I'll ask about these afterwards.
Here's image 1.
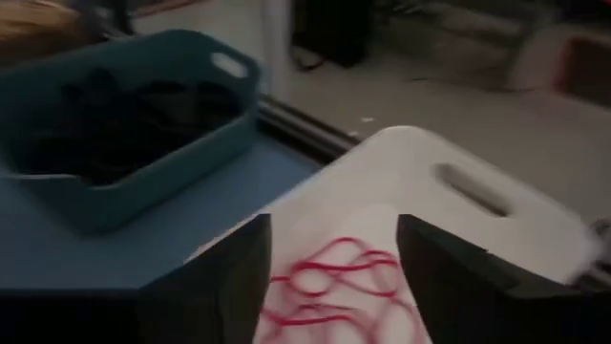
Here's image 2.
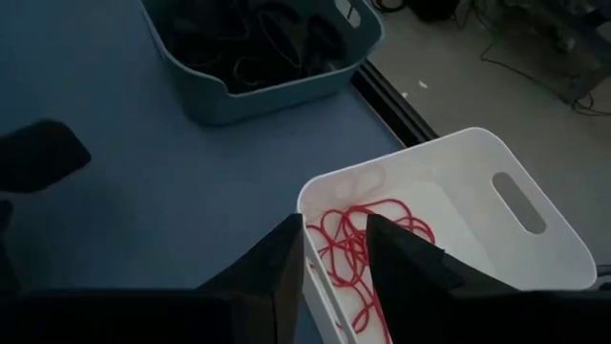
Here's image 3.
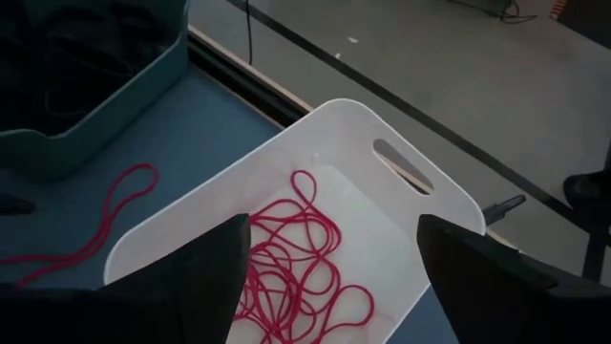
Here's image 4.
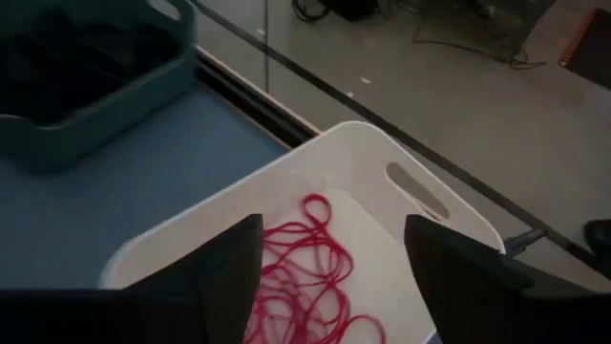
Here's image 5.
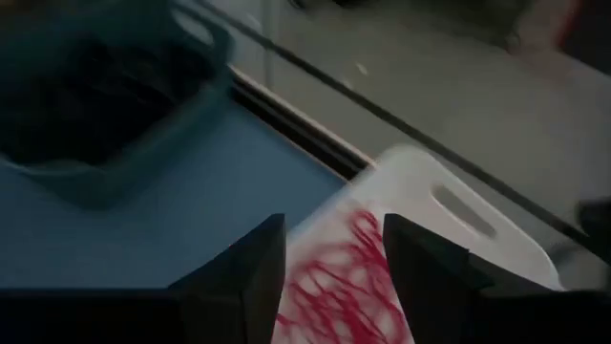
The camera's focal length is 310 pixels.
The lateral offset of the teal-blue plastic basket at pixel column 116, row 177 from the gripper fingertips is 6.2 inches left.
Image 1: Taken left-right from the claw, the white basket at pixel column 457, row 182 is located 3.8 inches right.
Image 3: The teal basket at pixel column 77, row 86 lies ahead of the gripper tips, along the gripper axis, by 5.6 inches.
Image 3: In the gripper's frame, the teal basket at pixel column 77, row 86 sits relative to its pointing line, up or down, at 1.4 inches up.
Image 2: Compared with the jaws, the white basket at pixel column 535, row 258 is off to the right.
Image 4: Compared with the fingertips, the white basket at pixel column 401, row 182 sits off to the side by 2.3 inches right.
